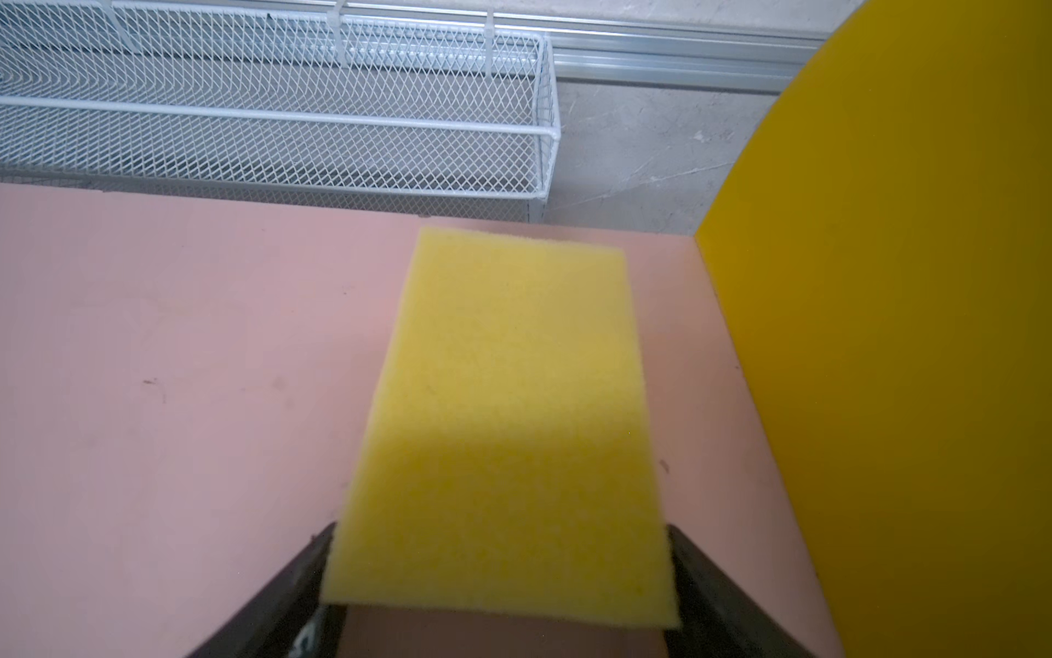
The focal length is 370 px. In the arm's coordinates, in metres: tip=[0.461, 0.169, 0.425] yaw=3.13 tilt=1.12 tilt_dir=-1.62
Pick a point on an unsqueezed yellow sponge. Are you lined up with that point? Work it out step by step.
Unsqueezed yellow sponge: at (508, 398)
Going straight down, the gripper lands at: (498, 540)
Gap right in the picture ≈ 0.001 m
Gap up in the picture ≈ 0.026 m
Picture right, in the arm's axes = (cos(yaw), sin(yaw)) = (cos(3.13), sin(3.13)) = (-1.000, 0.012)
Picture up, in the arm's axes = (-sin(yaw), cos(yaw)) = (-0.012, -1.000)
Move = gap right × picture right + gap up × picture up = 0.001 × (-1.000, 0.012) + 0.026 × (-0.012, -1.000) = (-0.001, -0.026) m
Target = tip + move = (0.461, 0.169) + (-0.001, -0.026) = (0.460, 0.143) m
Distance to move = √((-0.001)² + (-0.026)²) = 0.026 m
Lined up (within 0.02 m)? 0.026 ≥ 0.02, so no
